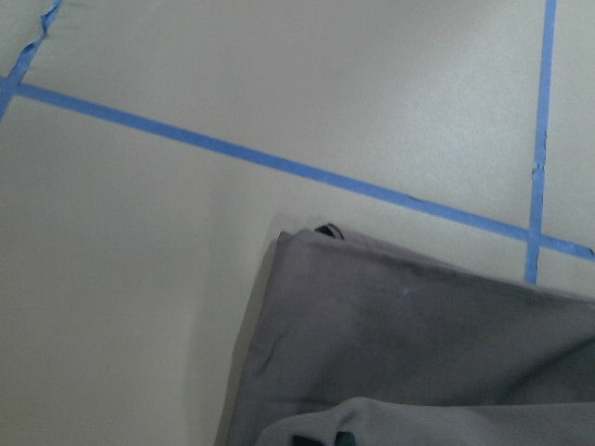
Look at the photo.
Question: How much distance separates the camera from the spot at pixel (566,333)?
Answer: about 30.8 cm

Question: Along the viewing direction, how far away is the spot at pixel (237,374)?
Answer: about 28.0 cm

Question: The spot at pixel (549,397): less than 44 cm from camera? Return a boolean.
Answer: true

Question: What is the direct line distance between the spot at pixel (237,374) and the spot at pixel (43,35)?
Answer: about 28.6 cm

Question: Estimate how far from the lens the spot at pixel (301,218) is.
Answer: about 31.3 cm

